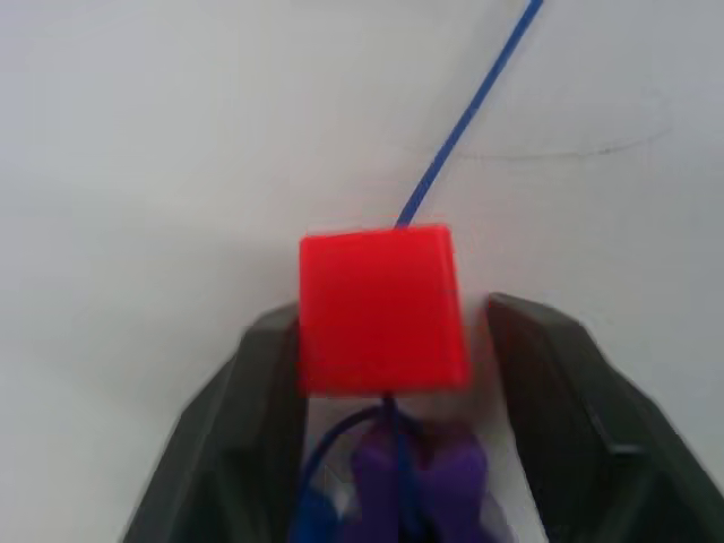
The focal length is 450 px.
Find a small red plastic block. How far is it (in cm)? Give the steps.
Position in the image: (380, 321)
Edges: (372, 231), (386, 392)
Size in pixels = sqrt((386 - 372)**2 + (392 - 231)**2) = 162 px
Real size ~ 3.0 cm
Depth = focal length * real size / size in pixels = 450 * 3.0 / 162 = 8.3 cm
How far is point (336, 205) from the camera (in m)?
0.12
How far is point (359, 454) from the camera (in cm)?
8.7
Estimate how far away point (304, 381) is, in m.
0.08
